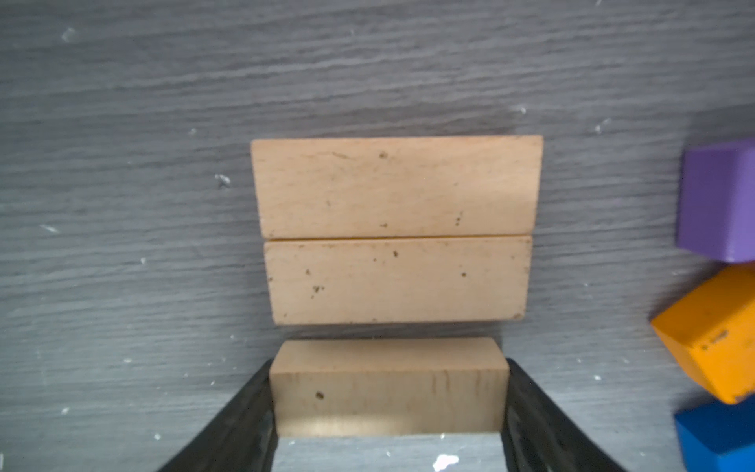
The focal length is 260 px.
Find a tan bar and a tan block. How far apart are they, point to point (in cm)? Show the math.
Tan bar: at (398, 279), depth ≈ 7.5 cm
Tan block: at (388, 380), depth ≈ 7.9 cm
Difference across the image ≈ 2.9 cm
Depth difference = 7.9 - 7.5 = 0.4 cm
Straight-line distance = √(difference across the image² + depth difference²) = √(2.9² + 0.4²) = 2.9 cm
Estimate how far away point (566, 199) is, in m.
0.09
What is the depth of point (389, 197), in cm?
7.0
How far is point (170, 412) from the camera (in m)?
0.10
